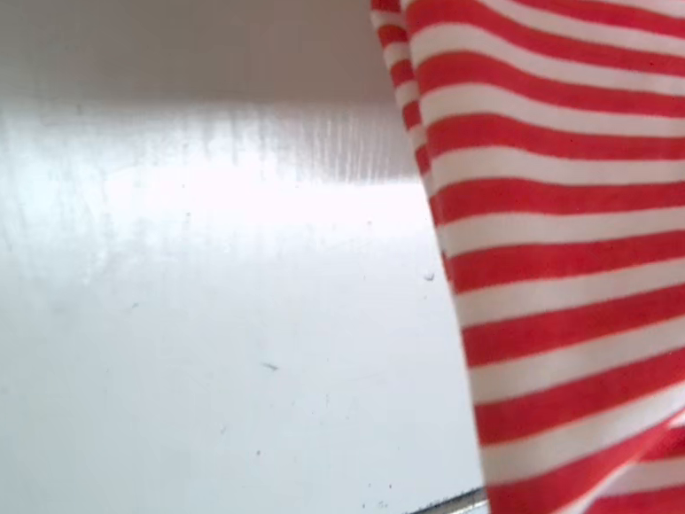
Of the two, the point at (437, 390) and the point at (377, 76), which one is farther back? Tell me briefly. The point at (437, 390), I'd say.
Find the distance between the point at (470, 463) and the camera. A rough figure will do. Tell me briefly. Approximately 23 cm.
Tell me: the point at (57, 246) or the point at (366, 282), which is nearer the camera? Tell me briefly. I'd say the point at (57, 246).
Tell me the distance from the camera to the point at (389, 279). A rough figure will do. Tell me briefly. I'd estimate 18 cm.
How far away does the point at (310, 183) sit from the point where this was shot? A rough figure will do. Tell me briefly. 16 cm from the camera.
How far would I have to move to get from the point at (57, 246) to the point at (377, 76) in a straight line? A rough figure will do. Tell me briefly. Estimated: 8 cm.
